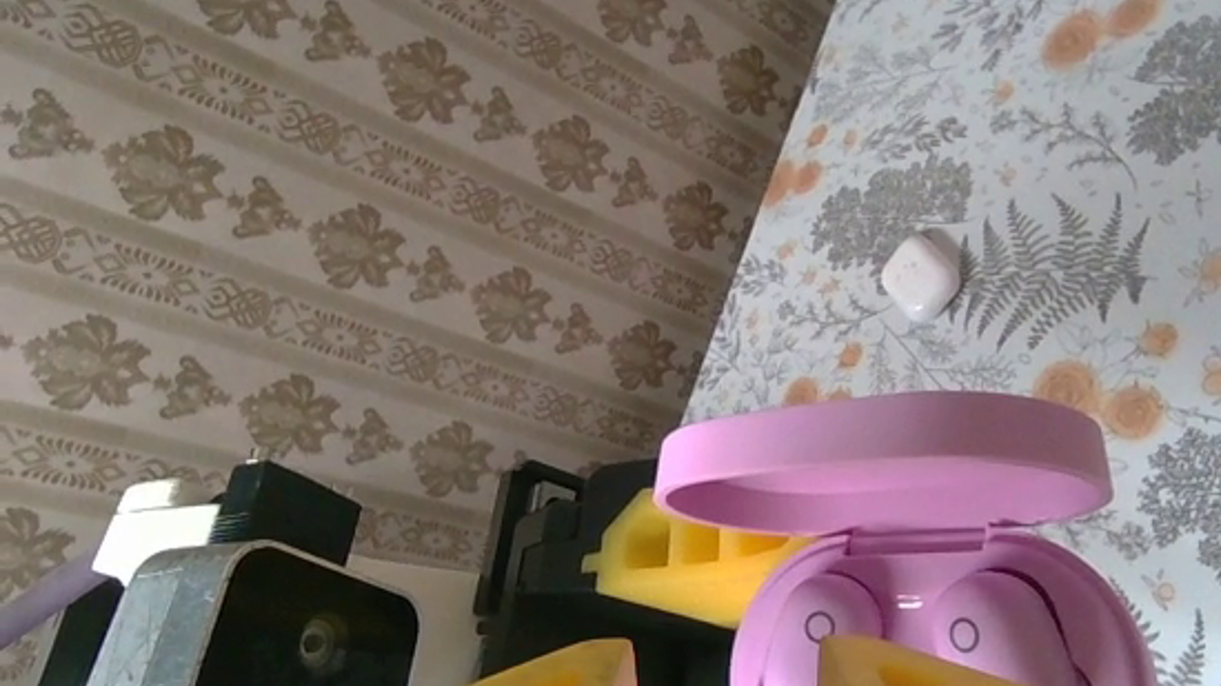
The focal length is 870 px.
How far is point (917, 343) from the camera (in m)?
0.576
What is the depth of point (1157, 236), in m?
0.462
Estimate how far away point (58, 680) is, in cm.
18.1
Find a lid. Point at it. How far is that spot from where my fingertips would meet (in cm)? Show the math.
Where the fingertips would meet: at (727, 675), depth ≈ 9.3 cm
Lid: at (889, 458), depth ≈ 9.5 cm
Ahead = object depth − fingertip depth = 9.5 − 9.3 = 0.2 cm
Right of the fingertips ≈ 1.8 cm
Down from the fingertips ≈ -2.3 cm
Distance = √(ahead² + right² + down²) = √(0.2² + 1.8² + (-2.3)²) = 2.9 cm
